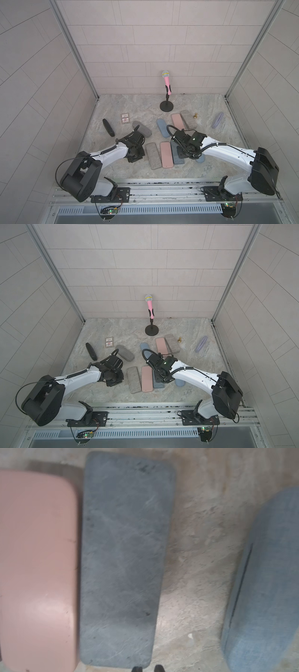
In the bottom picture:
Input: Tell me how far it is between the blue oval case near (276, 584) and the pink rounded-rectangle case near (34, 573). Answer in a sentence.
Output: The straight-line distance between the blue oval case near (276, 584) and the pink rounded-rectangle case near (34, 573) is 0.197 m.
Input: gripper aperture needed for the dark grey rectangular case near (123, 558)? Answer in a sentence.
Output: The estimated width of the dark grey rectangular case near (123, 558) is 0.066 m.
